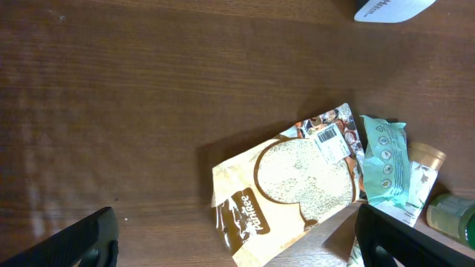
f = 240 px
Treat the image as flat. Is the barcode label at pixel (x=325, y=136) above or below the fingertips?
The barcode label at pixel (x=325, y=136) appears above the fingertips in the image.
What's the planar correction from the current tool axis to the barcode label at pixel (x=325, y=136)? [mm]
Move 120 mm to the right and 77 mm down.
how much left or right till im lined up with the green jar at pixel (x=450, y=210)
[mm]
Close to 310 mm to the right.
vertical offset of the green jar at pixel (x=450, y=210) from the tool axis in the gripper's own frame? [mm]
For the arm to point straight at the green jar at pixel (x=450, y=210), its up/down shift in the end effector's frame is 180 mm down.
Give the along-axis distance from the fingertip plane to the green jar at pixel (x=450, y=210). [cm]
That'd be 19.3 cm.
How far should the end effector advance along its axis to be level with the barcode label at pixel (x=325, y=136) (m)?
It's 0.227 m.
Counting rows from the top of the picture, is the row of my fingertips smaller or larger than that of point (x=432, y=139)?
The row number is larger for the fingertips.
